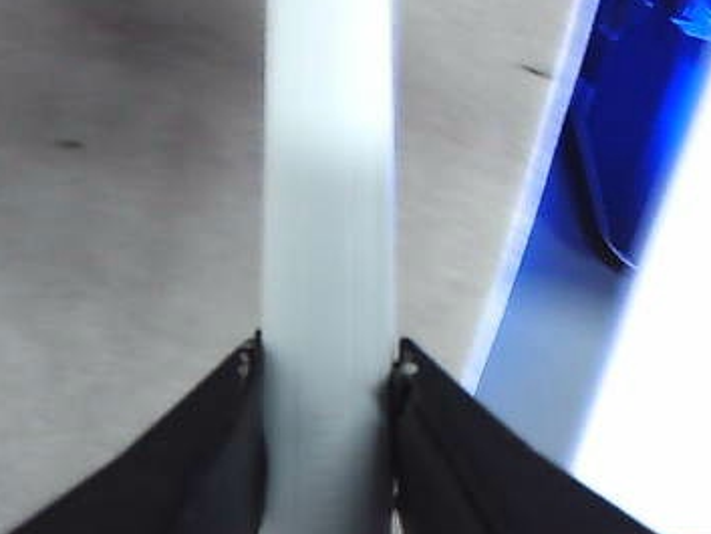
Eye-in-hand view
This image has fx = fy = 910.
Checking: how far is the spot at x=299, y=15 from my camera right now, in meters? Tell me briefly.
That's 0.113 metres.
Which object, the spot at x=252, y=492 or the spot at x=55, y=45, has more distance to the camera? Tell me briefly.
The farther one is the spot at x=55, y=45.
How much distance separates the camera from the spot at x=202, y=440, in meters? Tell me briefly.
Approximately 0.100 metres.
